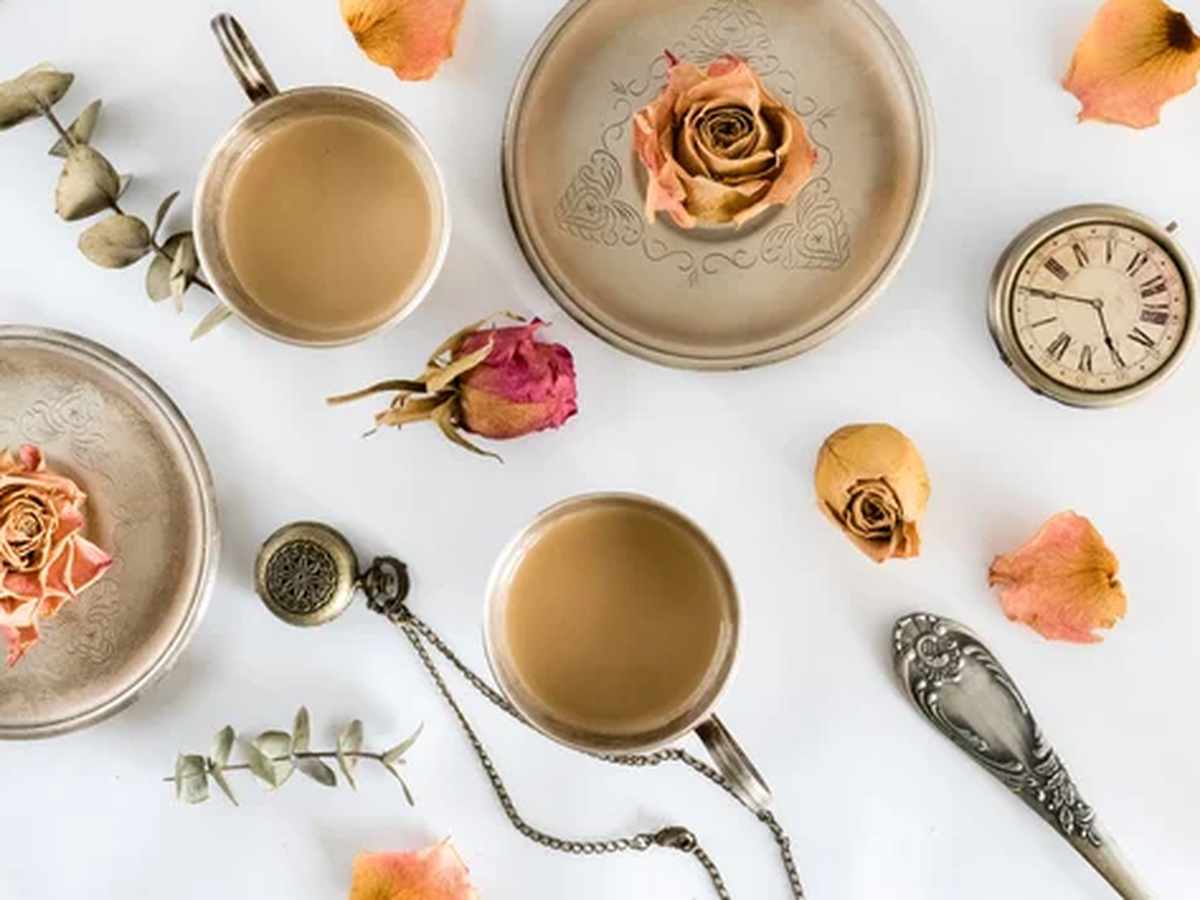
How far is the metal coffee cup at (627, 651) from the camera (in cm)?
48.9
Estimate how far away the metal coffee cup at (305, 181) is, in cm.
49.2
